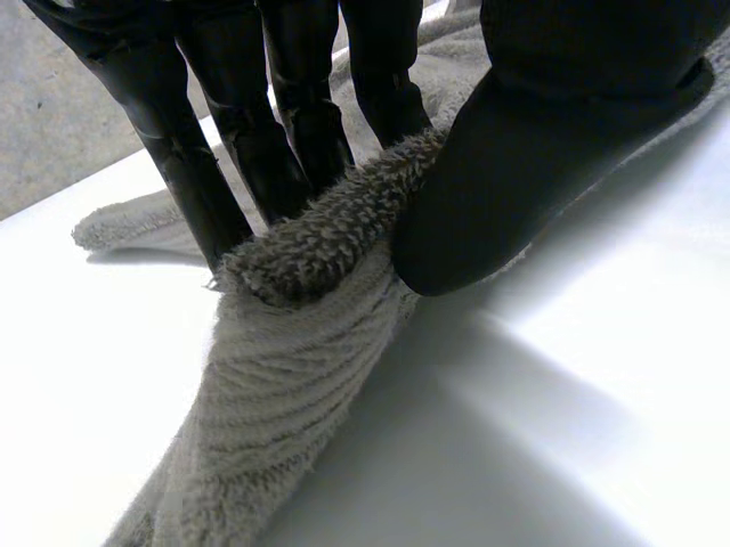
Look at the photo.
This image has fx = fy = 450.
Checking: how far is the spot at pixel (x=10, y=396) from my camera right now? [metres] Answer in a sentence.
The depth of the spot at pixel (x=10, y=396) is 0.313 metres.
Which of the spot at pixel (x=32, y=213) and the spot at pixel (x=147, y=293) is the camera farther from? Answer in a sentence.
Seen from the camera, of the spot at pixel (x=32, y=213) and the spot at pixel (x=147, y=293) the further one is the spot at pixel (x=32, y=213).
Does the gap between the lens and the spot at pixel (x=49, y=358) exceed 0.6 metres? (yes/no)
No.
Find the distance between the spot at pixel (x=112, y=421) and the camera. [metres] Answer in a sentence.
From the lens, the spot at pixel (x=112, y=421) is about 0.282 metres away.
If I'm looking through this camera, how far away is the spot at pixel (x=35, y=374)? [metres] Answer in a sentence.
Along the camera's viewing axis, the spot at pixel (x=35, y=374) is 0.325 metres out.
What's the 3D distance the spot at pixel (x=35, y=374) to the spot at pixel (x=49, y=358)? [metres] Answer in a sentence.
The vector from the spot at pixel (x=35, y=374) to the spot at pixel (x=49, y=358) has a length of 0.014 metres.
